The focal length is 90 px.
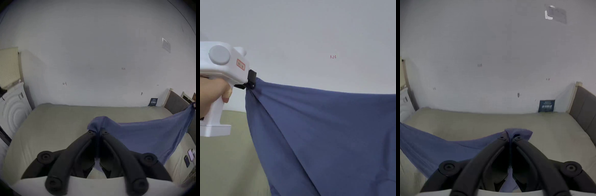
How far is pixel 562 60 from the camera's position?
57.7cm

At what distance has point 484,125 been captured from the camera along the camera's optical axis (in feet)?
2.403

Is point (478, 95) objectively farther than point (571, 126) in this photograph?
Yes

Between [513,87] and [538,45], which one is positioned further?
[513,87]

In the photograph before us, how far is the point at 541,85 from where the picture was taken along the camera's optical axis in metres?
0.721

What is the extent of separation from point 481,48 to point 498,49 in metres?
0.142

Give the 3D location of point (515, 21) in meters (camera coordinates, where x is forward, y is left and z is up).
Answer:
(0.496, -0.111, 0.605)

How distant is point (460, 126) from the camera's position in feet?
2.380

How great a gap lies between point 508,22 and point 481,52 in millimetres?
331

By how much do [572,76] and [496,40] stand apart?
78.7 cm

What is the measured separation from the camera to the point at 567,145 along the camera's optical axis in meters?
0.398

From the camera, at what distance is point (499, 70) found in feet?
2.318

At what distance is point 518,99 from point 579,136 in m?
0.642

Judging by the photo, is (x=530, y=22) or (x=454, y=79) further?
(x=454, y=79)

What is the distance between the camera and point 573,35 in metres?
0.436

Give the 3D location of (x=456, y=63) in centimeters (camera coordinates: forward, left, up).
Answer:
(71.9, 39.7, 31.2)

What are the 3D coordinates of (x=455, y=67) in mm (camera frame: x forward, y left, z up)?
(739, 409, 274)

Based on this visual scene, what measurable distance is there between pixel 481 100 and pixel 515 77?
392mm

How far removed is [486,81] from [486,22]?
0.517m

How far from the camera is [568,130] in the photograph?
1.663 ft

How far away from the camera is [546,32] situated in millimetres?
495

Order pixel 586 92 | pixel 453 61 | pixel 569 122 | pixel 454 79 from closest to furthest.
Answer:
pixel 586 92 < pixel 569 122 < pixel 453 61 < pixel 454 79

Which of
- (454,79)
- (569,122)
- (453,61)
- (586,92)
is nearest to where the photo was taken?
(586,92)
